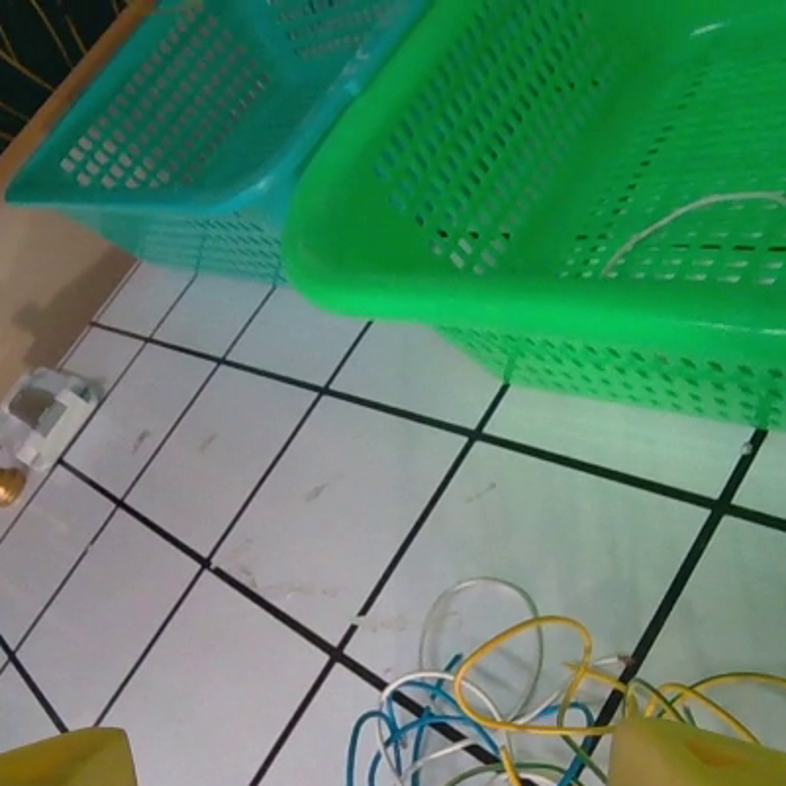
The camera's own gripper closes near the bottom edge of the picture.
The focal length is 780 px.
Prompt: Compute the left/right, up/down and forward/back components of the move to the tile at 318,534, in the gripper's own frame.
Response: left: 0.016 m, then down: 0.095 m, then forward: 0.215 m

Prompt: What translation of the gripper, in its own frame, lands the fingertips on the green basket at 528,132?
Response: right: 0.071 m, then up: 0.058 m, then forward: 0.285 m

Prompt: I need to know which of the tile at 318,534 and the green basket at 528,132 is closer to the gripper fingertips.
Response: the tile

